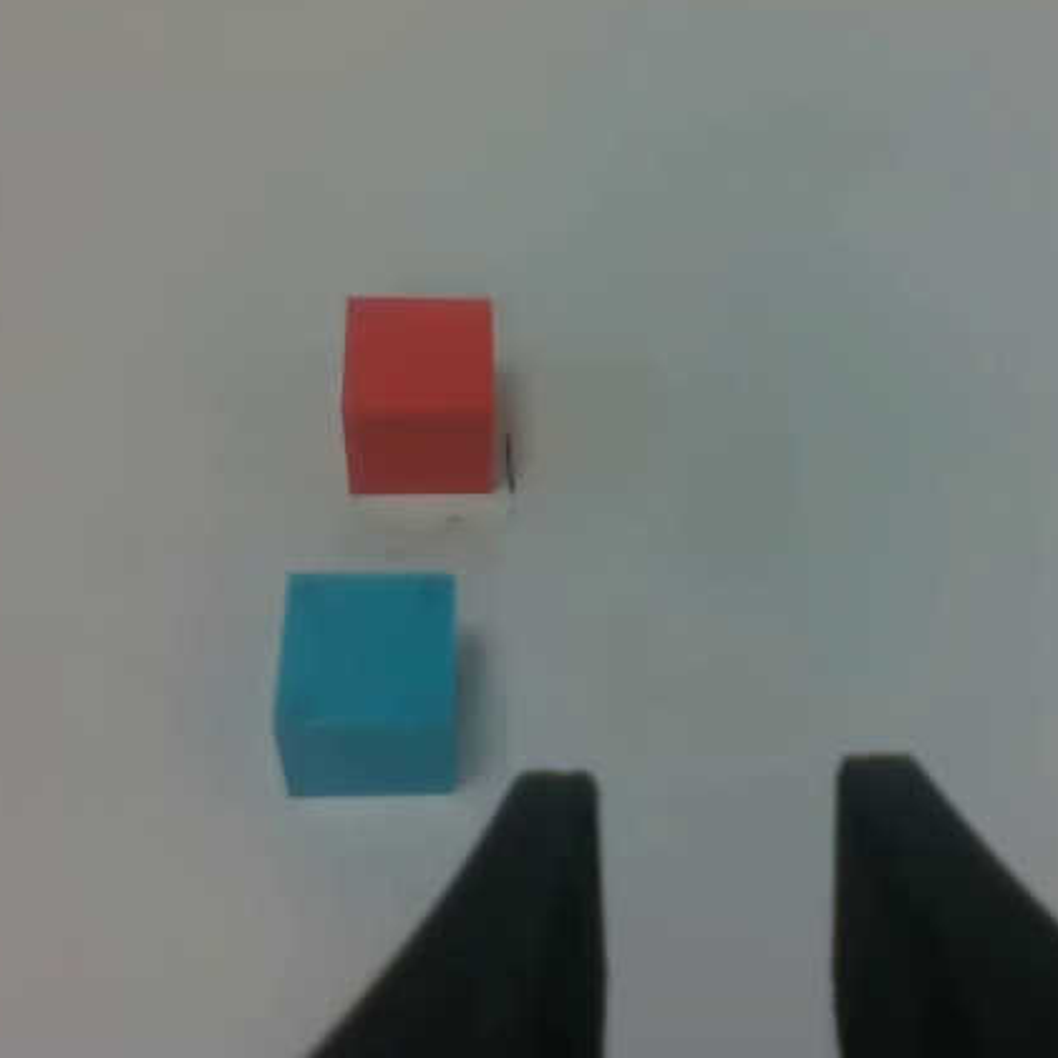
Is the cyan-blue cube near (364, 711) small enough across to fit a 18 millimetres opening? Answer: No.
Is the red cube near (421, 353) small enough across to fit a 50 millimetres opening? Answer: Yes.
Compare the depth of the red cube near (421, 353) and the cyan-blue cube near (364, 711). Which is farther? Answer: The red cube.
